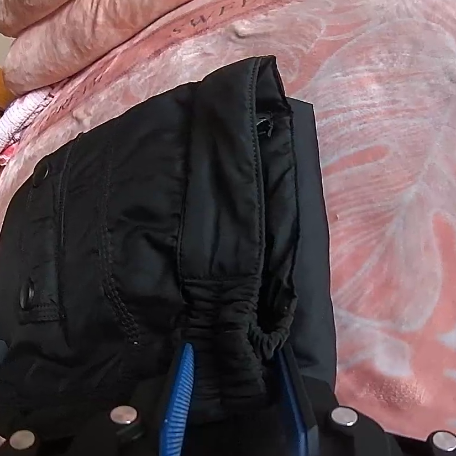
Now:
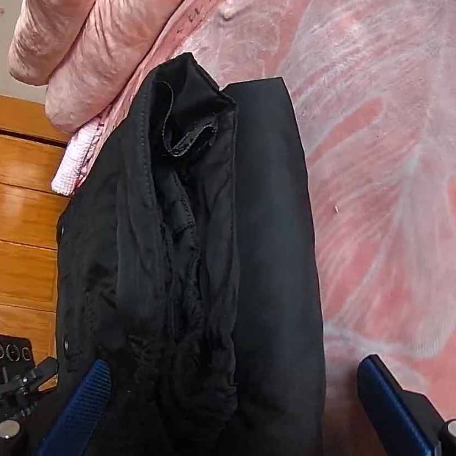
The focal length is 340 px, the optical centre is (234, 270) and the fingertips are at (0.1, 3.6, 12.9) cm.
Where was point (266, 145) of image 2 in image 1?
[303, 151]
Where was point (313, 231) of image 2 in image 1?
[328, 228]
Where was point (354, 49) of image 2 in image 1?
[371, 103]
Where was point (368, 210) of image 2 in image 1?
[367, 222]
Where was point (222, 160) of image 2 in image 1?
[282, 151]
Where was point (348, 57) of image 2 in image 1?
[364, 108]
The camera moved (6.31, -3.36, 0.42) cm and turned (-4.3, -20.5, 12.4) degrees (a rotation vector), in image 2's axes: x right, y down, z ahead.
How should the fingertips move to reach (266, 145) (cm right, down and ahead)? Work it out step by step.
Match in image 1: (303, 151)
Lens distortion: small
Without the rotation = (303, 151) rotated by (4.3, 20.5, -12.4) degrees = (413, 73)
Shift in x = 413 - 266 = 147 px
Pixels from centre = 413 - 234 = 179 px
Depth = (focal length * move right - pixels from centre * move ahead) / shift = (340 * 6.31 - 179 * 0.42) / 147 = (2145.4 - 75.18) / 147 = 2070.22 / 147 = 14.1 cm
Right of the camera ≈ 1.4 cm
Down from the camera ≈ -5.5 cm
Offset = (right, down, depth) - fingertips = (1.4, -5.5, 14.1) - (0.1, 3.6, 12.9) = (1.3, -9.1, 1.2) cm
Is that point where the fingertips would close? no
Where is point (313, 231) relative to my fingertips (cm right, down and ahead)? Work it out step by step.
Match in image 1: (328, 228)
Lens distortion: small
Without the rotation = (328, 228) rotated by (4.3, 20.5, -12.4) degrees = (465, 153)
Shift in x = 465 - 313 = 152 px
Pixels from centre = 465 - 234 = 231 px
Depth = (focal length * move right - pixels from centre * move ahead) / shift = (340 * 6.31 - 231 * 0.42) / 152 = (2145.4 - 97.02) / 152 = 2048.38 / 152 = 13.5 cm
Right of the camera = (x - centre x) * depth / focal length = (313 - 234) * 13.5 / 340 = 3.1 cm
Down from the camera = (y - centre y) * depth / focal length = (231 - 270) * 13.5 / 340 = -1.5 cm
Offset = (right, down, depth) - fingertips = (3.1, -1.5, 13.5) - (0.1, 3.6, 12.9) = (3.0, -5.1, 0.6) cm
Is that point where the fingertips would close? no
